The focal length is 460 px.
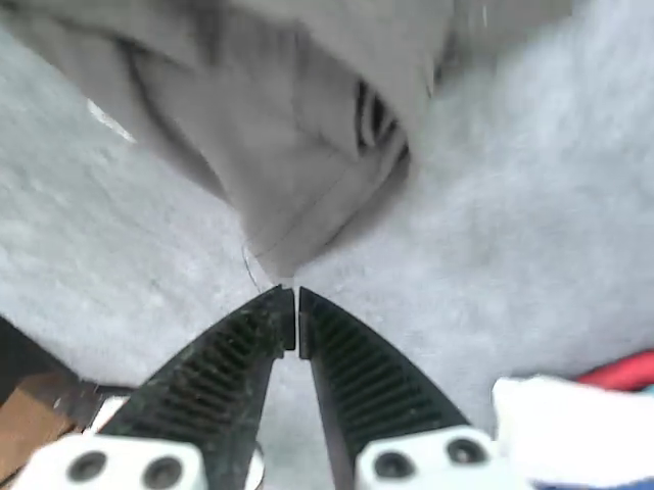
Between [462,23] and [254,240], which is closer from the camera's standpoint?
[462,23]

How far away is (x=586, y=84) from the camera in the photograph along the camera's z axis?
5.65 inches

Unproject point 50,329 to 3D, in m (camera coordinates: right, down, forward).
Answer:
(-0.132, 0.044, 0.228)

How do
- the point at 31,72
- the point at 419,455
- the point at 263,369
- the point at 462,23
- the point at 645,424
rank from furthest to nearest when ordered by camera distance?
the point at 645,424 > the point at 31,72 > the point at 462,23 > the point at 263,369 > the point at 419,455

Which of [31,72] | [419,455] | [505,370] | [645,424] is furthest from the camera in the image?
[505,370]

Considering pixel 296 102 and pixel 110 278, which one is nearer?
pixel 296 102

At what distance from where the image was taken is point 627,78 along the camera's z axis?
14.2cm

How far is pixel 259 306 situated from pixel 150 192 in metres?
0.08

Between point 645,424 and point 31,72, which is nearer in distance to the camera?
point 31,72

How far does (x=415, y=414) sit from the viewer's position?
8.7cm

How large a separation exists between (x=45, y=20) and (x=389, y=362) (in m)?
0.15

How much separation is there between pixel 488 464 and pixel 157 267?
0.16 m

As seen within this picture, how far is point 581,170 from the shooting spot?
6.26 inches

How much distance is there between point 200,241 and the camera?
19.1 cm

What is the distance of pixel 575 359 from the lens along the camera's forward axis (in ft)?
0.68

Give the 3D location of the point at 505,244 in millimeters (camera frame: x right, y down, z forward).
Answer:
(70, 2, 178)

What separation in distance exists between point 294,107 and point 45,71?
3.34 inches

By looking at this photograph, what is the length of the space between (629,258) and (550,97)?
0.07 metres

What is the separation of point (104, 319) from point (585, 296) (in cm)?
21.2

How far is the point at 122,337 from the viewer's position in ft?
0.74

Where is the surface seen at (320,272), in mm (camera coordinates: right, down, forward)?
(0, 13, 194)

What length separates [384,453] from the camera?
7.6 cm

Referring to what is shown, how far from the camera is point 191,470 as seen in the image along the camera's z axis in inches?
2.82
